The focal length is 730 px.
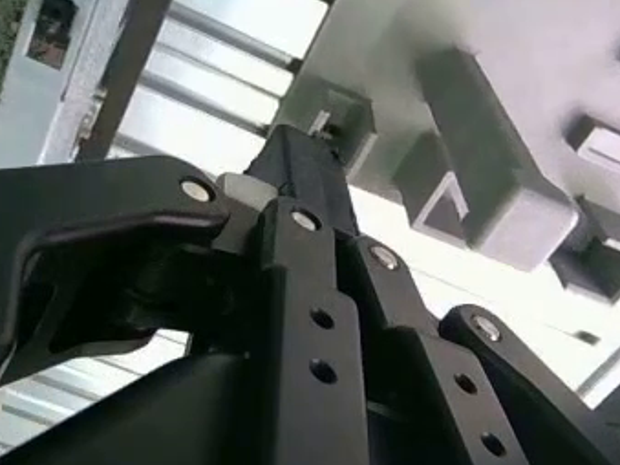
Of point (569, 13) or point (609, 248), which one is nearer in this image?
point (569, 13)

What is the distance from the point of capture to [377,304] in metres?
0.113

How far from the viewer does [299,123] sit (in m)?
0.370

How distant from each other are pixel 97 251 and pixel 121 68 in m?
0.266

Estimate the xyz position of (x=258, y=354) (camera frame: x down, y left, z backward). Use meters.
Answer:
(0.015, 0.006, -0.088)

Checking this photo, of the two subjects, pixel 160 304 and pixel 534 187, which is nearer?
pixel 160 304

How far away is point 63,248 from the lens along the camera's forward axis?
3.51 inches

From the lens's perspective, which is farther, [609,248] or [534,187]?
[609,248]

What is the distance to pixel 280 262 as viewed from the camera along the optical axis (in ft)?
0.341

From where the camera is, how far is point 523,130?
0.383 m

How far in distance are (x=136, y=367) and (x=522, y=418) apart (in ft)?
1.288

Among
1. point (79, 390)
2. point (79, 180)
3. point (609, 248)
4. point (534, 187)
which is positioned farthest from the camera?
point (79, 390)

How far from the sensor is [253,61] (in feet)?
1.195

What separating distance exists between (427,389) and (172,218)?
1.65 inches

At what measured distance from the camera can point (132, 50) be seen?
0.338m

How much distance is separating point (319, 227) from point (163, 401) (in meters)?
0.052

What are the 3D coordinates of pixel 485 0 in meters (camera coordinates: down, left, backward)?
(-0.109, -0.082, -0.345)

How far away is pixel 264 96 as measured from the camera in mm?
375

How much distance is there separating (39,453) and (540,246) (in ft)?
0.709

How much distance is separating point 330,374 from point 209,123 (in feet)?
1.018

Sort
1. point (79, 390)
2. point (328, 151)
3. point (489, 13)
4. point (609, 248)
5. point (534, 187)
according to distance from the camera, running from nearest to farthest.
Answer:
point (328, 151) < point (534, 187) < point (489, 13) < point (609, 248) < point (79, 390)

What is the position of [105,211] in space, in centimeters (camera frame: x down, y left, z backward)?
(-0.3, 2.8, -9.6)

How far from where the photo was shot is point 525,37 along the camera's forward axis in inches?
14.00
